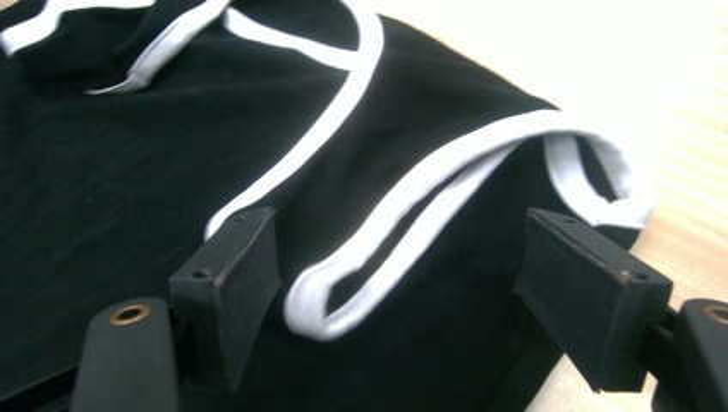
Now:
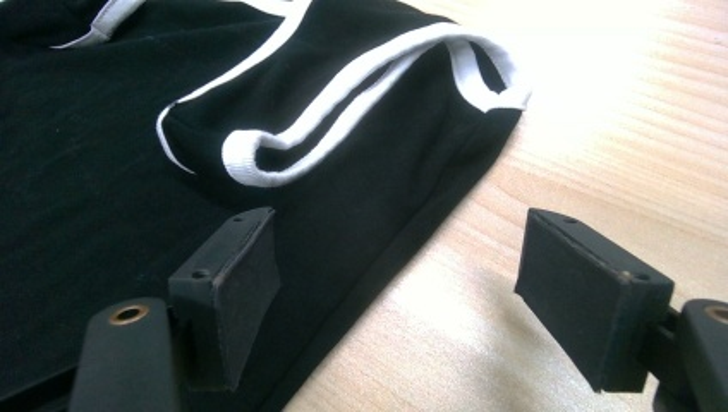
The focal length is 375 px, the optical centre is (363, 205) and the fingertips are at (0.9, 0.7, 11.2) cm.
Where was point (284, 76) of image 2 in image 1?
[351, 158]
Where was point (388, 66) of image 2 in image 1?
[479, 160]
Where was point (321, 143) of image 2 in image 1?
[395, 255]
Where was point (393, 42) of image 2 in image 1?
[484, 131]
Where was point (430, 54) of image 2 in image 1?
[524, 145]
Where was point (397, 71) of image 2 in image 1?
[488, 166]
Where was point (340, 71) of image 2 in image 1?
[420, 162]
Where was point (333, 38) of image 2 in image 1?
[409, 110]
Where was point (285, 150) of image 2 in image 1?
[358, 269]
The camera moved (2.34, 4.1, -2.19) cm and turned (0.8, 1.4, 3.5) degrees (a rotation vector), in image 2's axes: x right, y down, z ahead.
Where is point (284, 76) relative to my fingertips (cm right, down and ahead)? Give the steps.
Match in image 1: (351, 158)
Lens distortion: small
With the camera's turn undone = (351, 158) rotated by (-0.8, -1.4, -3.5) degrees = (339, 164)
Shift in y = 164 - 76 = 88 px
Pixels from centre = 164 - 205 = -41 px
Depth = (focal length * move down - pixels from centre * move ahead) / shift = (375 * 4.1 - (-41) * (-2.19)) / 88 = (1537.5 - 89.79) / 88 = 1447.71 / 88 = 16.5 cm
Right of the camera = (x - centre x) * depth / focal length = (284 - 363) * 16.5 / 375 = -3.5 cm
Down from the camera = (y - centre y) * depth / focal length = (76 - 205) * 16.5 / 375 = -5.7 cm
Offset = (right, down, depth) - fingertips = (-3.5, -5.7, 16.5) - (0.9, 0.7, 11.2) = (-4.4, -6.4, 5.3) cm
Between the fingers? no
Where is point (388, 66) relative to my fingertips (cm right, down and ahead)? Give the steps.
Match in image 1: (479, 160)
Lens distortion: small
With the camera's turn undone = (479, 160) rotated by (-0.8, -1.4, -3.5) degrees = (466, 159)
Shift in y = 159 - 66 = 93 px
Pixels from centre = 159 - 205 = -46 px
Depth = (focal length * move down - pixels from centre * move ahead) / shift = (375 * 4.1 - (-46) * (-2.19)) / 93 = (1537.5 - 100.74) / 93 = 1436.76 / 93 = 15.4 cm
Right of the camera = (x - centre x) * depth / focal length = (388 - 363) * 15.4 / 375 = 1.0 cm
Down from the camera = (y - centre y) * depth / focal length = (66 - 205) * 15.4 / 375 = -5.7 cm
Offset = (right, down, depth) - fingertips = (1.0, -5.7, 15.4) - (0.9, 0.7, 11.2) = (0.1, -6.4, 4.2) cm
Between the fingers? no
